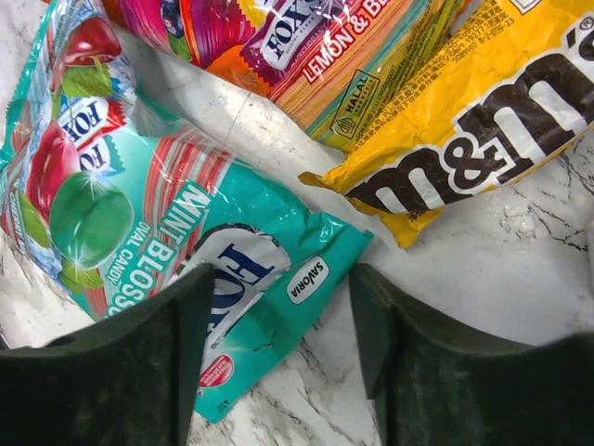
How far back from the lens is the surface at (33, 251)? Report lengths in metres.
Roughly 0.159 m from the viewpoint.
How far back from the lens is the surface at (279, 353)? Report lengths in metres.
Roughly 0.155 m from the viewpoint.
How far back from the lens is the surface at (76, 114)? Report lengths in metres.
Roughly 0.129 m from the viewpoint.
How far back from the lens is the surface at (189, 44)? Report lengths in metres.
Roughly 0.137 m from the viewpoint.
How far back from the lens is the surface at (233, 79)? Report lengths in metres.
Roughly 0.139 m from the viewpoint.
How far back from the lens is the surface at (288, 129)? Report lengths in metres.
Roughly 0.153 m from the viewpoint.
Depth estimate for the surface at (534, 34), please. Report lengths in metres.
It's about 0.093 m away.
